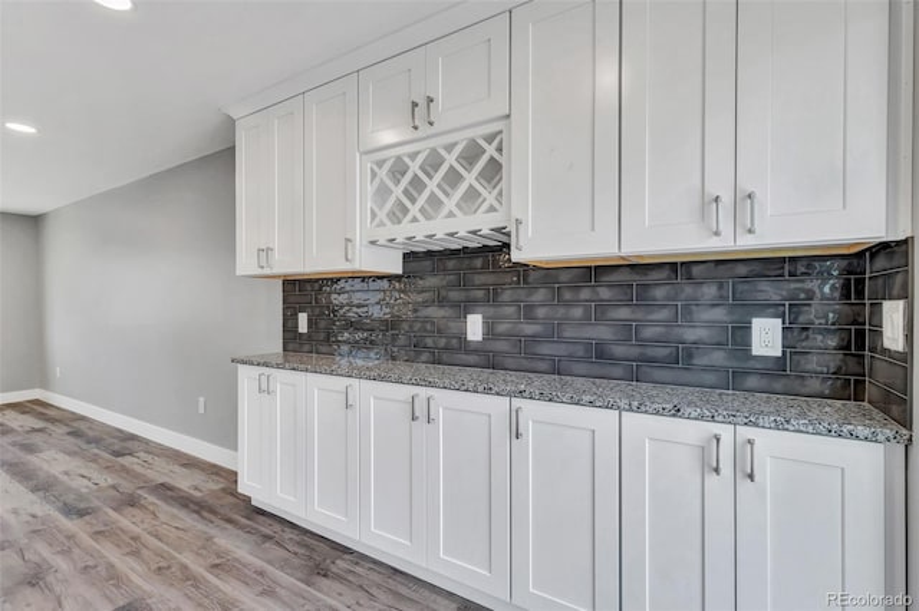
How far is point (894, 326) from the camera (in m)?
1.229
